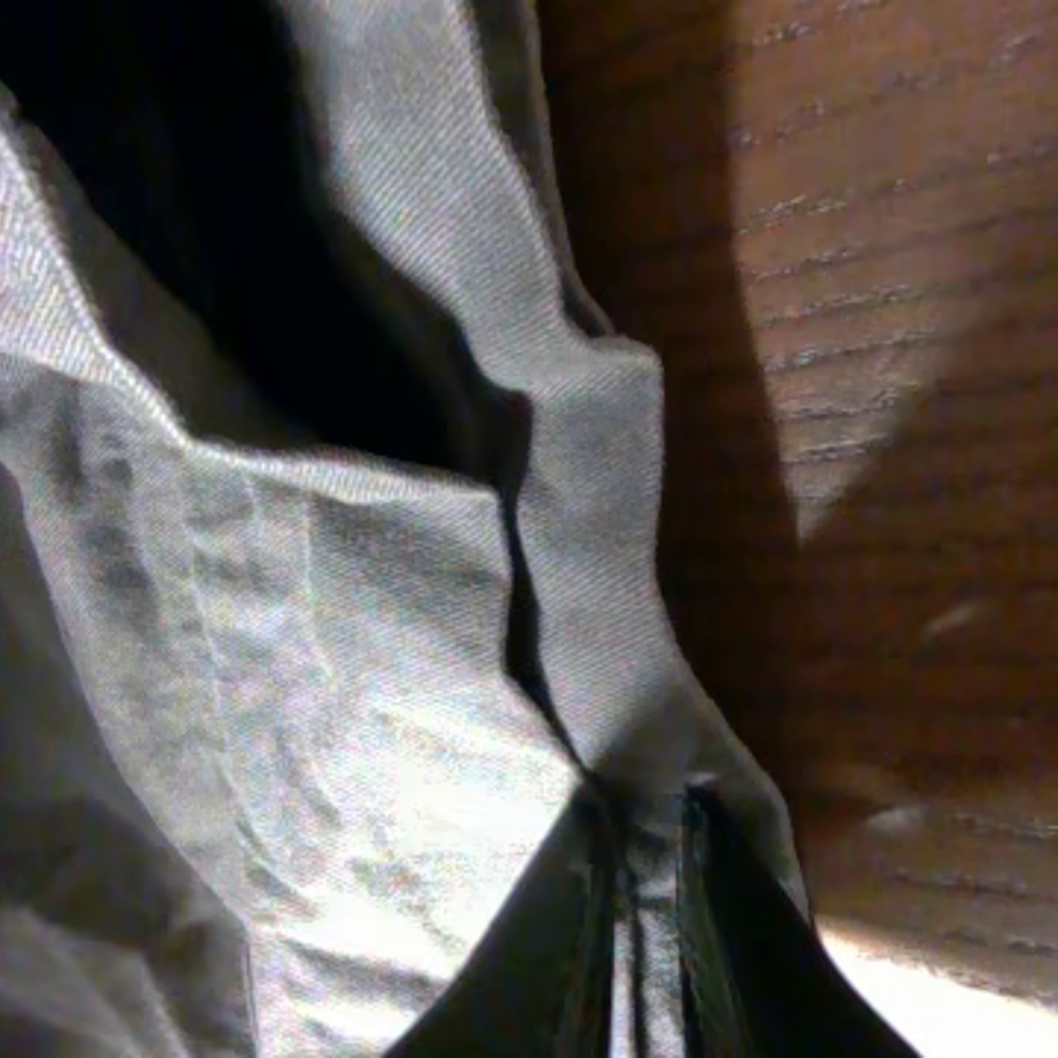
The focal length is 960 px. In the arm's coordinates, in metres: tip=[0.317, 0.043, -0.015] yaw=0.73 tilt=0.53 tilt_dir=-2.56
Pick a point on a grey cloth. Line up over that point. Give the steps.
Grey cloth: at (204, 774)
Going straight down, the gripper lands at: (647, 874)
Gap right in the picture ≈ -0.076 m
Gap up in the picture ≈ -0.016 m (measured parallel to the ground, though from here the point appears above the landing spot)
Picture right, in the arm's axes = (cos(yaw), sin(yaw)) = (cos(0.73), sin(0.73)) = (0.745, 0.667)
Picture up, in the arm's axes = (-sin(yaw), cos(yaw)) = (-0.667, 0.745)
Move = gap right * picture right + gap up * picture up = -0.076 * (0.745, 0.667) + (-0.016) * (-0.667, 0.745) = (-0.046, -0.063) m
Target = tip + move = (0.317, 0.043) + (-0.046, -0.063) = (0.271, -0.020) m
Distance to move = sqrt((-0.046)^2 + (-0.063)^2) = 0.078 m
Lined up before moving (within 0.02 m)? 0.078 >= 0.02, so no
